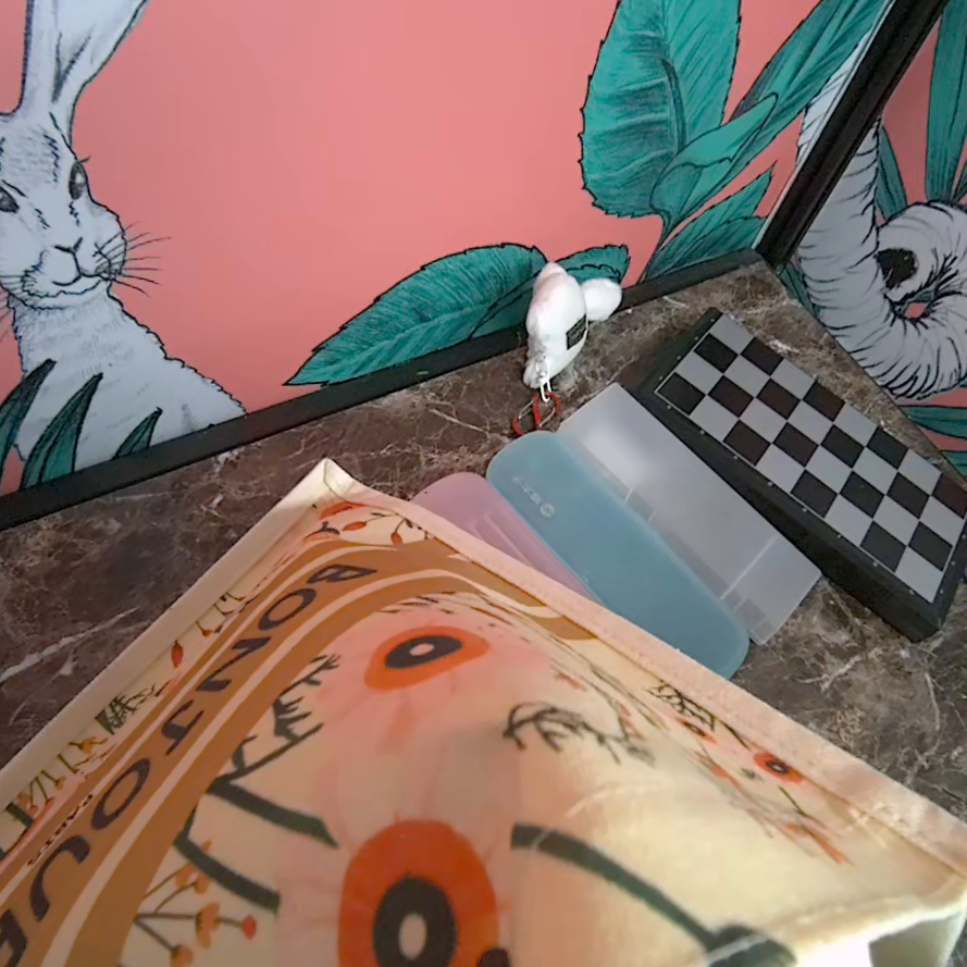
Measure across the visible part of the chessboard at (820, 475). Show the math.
Actual size ~ 28.6 cm
Edge pixels: (661, 357), (959, 578)
Apparent size = sqrt((959 - 661)**2 + (578 - 357)**2) = 371 px
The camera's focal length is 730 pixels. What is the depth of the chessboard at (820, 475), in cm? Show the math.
Distance from the camera = focal length * actual size / apparent size = 730 * 28.6 / 371 = 56.3 cm
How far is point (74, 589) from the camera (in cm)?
42.9
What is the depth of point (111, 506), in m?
0.459
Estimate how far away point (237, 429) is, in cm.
52.4
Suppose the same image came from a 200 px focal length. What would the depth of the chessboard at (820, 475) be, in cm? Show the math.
Distance from the camera = focal length * actual size / apparent size = 200 * 28.6 / 371 = 15.4 cm
